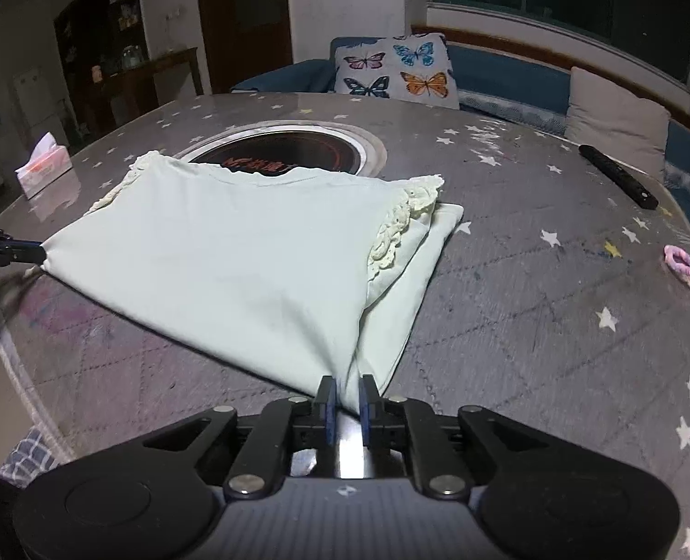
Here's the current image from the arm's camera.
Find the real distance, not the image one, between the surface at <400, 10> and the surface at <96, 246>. approximately 209.2 cm
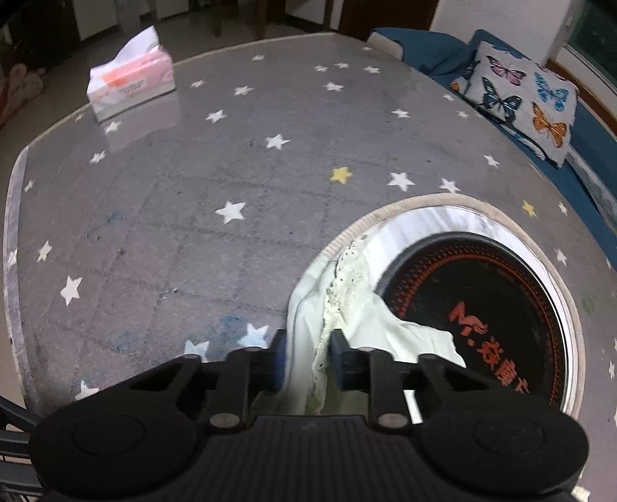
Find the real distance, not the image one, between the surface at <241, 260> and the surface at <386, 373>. approximately 15.5 cm
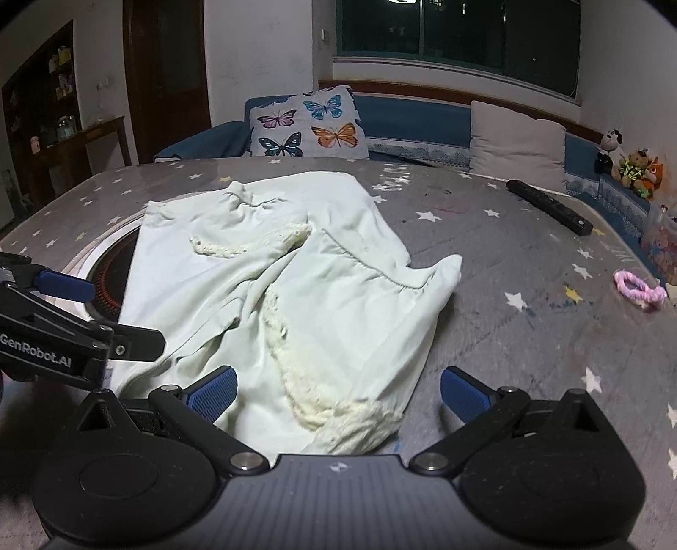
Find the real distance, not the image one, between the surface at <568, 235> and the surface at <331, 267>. approximately 34.0 cm
